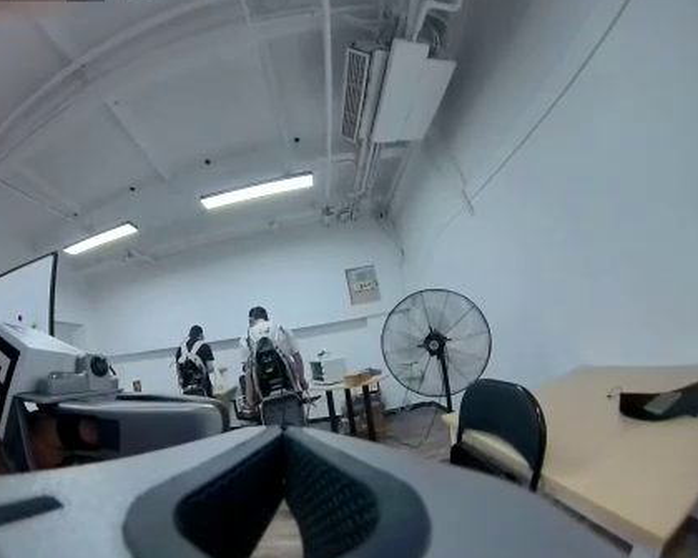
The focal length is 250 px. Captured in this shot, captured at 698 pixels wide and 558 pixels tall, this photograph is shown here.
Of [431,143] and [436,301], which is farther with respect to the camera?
[431,143]

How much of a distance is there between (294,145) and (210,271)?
2410 mm

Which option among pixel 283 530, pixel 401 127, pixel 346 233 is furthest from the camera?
pixel 346 233

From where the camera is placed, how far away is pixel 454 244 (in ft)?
8.935

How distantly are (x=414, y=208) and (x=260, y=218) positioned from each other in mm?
2302

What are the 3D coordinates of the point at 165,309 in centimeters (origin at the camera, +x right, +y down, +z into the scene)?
(-306.3, 46.9, 346.8)

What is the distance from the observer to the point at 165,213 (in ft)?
9.906

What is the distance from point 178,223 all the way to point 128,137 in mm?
1612

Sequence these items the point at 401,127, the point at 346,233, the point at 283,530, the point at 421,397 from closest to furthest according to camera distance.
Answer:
the point at 283,530
the point at 401,127
the point at 421,397
the point at 346,233

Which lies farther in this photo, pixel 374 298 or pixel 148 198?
pixel 374 298

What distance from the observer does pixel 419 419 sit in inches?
122.12

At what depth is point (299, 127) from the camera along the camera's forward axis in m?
2.652

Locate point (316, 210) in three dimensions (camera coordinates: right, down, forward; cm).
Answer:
(-48.5, -109.6, 392.4)

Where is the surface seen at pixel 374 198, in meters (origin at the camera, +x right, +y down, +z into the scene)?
(0.429, -1.273, 4.014)

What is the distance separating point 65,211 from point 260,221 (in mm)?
3025

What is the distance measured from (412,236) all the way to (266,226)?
2.242 metres

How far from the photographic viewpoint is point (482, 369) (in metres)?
1.691

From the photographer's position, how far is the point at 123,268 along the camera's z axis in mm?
3513

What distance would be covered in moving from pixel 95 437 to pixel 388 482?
0.157 m

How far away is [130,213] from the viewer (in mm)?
2746

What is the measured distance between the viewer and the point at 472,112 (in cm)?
194.0

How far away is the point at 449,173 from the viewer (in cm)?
252.5

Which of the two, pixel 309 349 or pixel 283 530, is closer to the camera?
pixel 283 530
